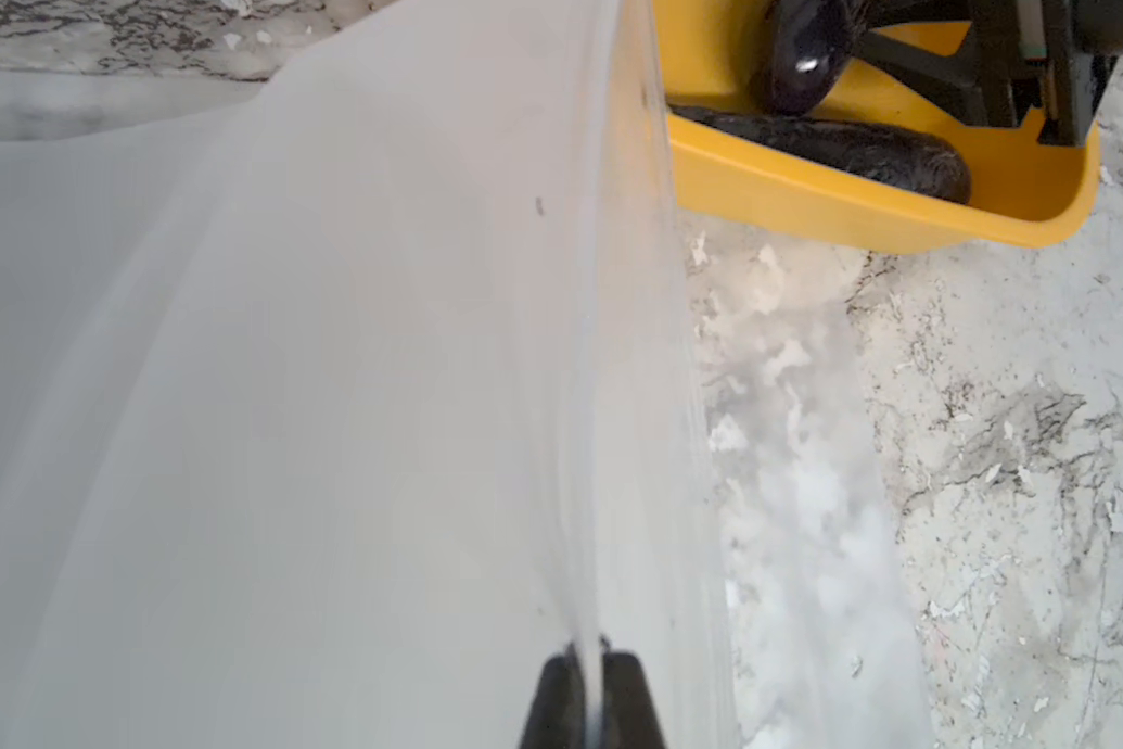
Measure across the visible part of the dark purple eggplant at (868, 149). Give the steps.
Actual size ≈ 11.1 cm
Edges: (694, 106), (969, 175)
Apparent size = √((969 - 694)² + (175 - 106)²) = 284 px
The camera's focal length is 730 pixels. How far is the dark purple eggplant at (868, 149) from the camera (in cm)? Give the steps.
Depth = focal length · actual size / apparent size = 730 · 11.1 / 284 = 28.5 cm
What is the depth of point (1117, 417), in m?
0.360
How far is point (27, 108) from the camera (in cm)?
19.1
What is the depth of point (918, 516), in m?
0.291
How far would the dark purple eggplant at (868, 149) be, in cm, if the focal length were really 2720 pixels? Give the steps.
Depth = focal length · actual size / apparent size = 2720 · 11.1 / 284 = 106.3 cm
